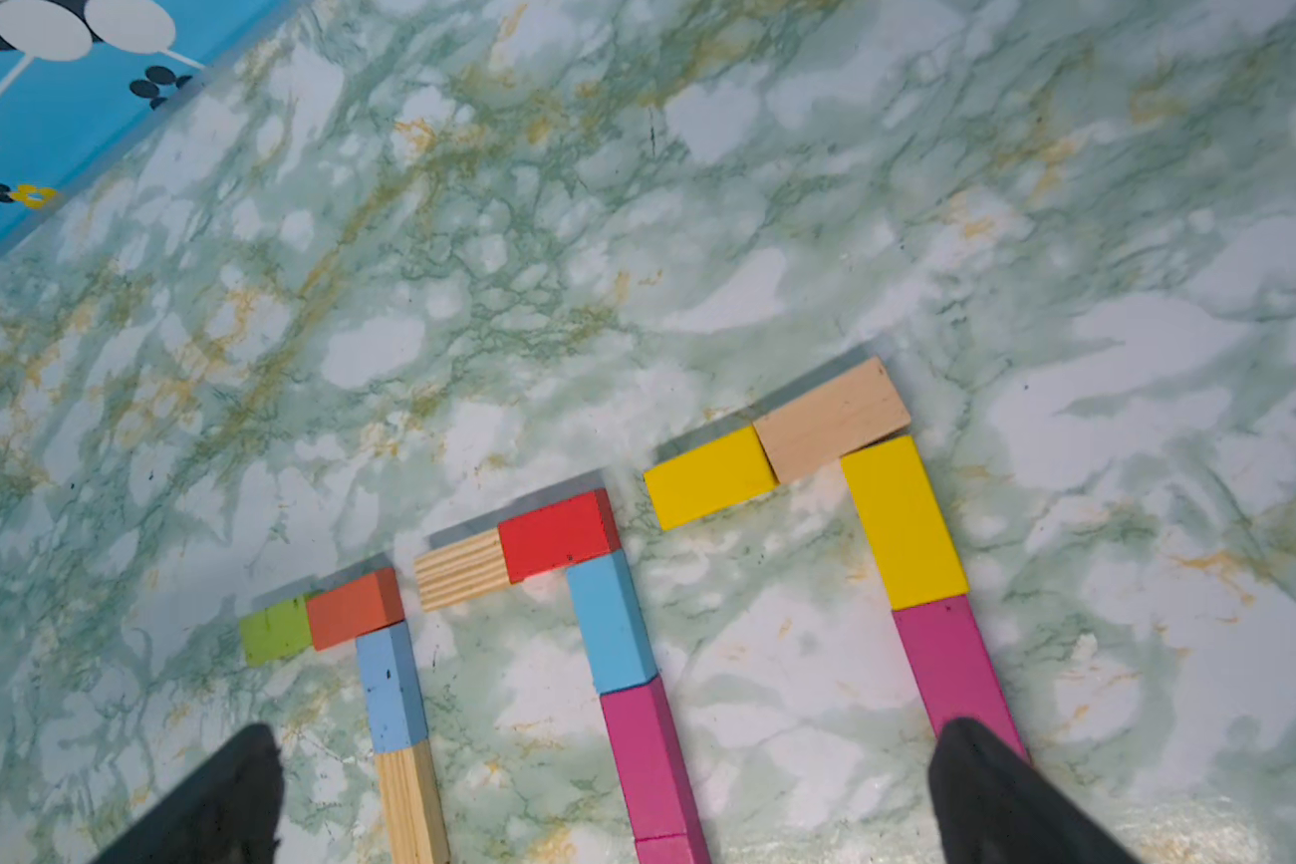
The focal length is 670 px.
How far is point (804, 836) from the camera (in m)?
0.287
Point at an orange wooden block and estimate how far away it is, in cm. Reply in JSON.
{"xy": [356, 610], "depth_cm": 38.3}
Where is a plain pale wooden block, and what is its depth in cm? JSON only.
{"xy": [854, 411], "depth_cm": 28.0}
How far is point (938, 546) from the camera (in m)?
0.262
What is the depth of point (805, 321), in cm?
30.4
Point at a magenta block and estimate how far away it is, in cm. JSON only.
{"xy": [940, 635], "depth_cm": 25.9}
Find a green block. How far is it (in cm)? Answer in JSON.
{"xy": [276, 631], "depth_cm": 40.7}
